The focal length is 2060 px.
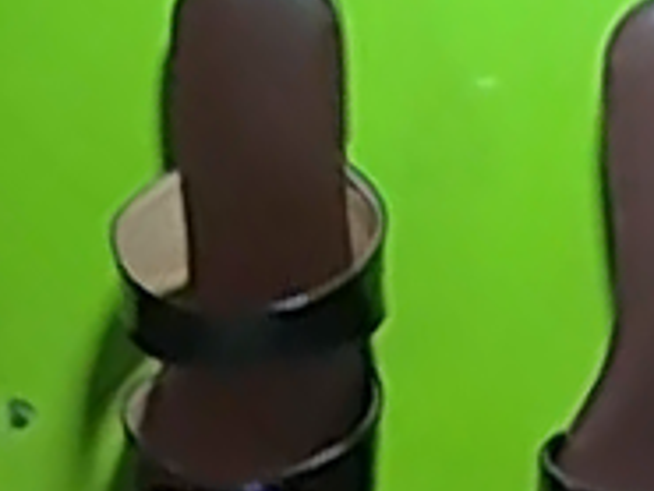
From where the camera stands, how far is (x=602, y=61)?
668 mm

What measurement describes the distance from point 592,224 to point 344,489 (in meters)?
0.123

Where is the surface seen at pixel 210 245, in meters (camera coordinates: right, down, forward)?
(-0.039, 0.000, 0.684)

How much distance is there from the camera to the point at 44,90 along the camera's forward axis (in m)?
0.672

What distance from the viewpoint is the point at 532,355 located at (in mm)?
697

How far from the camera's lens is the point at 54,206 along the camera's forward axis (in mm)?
688

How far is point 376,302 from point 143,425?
10.2 cm

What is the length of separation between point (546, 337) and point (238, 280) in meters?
0.106

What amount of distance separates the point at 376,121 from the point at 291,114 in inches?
1.11

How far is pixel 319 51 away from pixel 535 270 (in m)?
0.103

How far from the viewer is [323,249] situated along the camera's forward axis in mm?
679

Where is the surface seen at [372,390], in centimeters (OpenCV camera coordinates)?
(1.5, 4.8, 68.7)

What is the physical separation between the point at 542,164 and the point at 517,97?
0.023m

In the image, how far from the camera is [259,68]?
26.32 inches

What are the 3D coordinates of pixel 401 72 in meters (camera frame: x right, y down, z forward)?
(0.024, -0.056, 0.673)

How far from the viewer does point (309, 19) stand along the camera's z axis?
665 mm

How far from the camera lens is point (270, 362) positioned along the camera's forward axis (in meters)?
0.666

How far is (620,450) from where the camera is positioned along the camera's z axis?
68.0 cm
